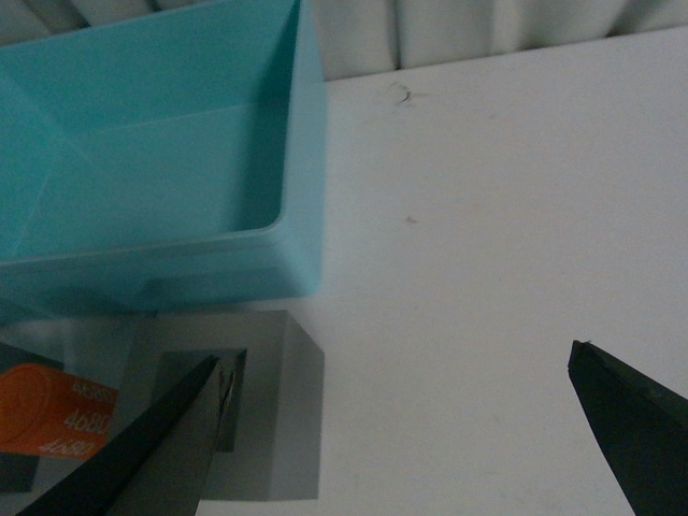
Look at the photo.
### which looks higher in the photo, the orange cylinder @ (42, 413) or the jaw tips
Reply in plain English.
In the photo, the jaw tips appear higher than the orange cylinder @ (42, 413).

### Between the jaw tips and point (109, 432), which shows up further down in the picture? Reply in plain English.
In the picture, point (109, 432) appears further down.

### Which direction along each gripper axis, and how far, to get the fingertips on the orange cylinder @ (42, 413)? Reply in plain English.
To touch the orange cylinder @ (42, 413), the robot must shift its gripper 16.9 cm to the left, 11.2 cm down and 7.9 cm forward.

